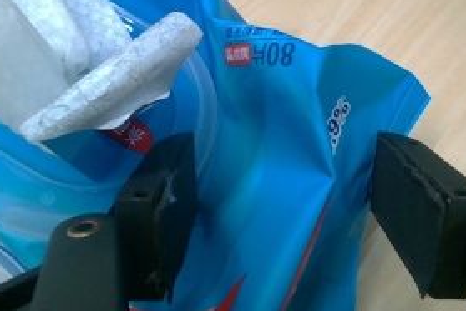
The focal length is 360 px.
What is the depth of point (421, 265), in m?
0.075
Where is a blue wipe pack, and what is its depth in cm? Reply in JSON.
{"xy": [286, 104], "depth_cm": 9.0}
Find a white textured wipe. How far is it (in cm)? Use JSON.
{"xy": [131, 81], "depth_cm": 6.8}
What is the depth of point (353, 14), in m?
0.182
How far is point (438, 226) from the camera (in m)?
0.069
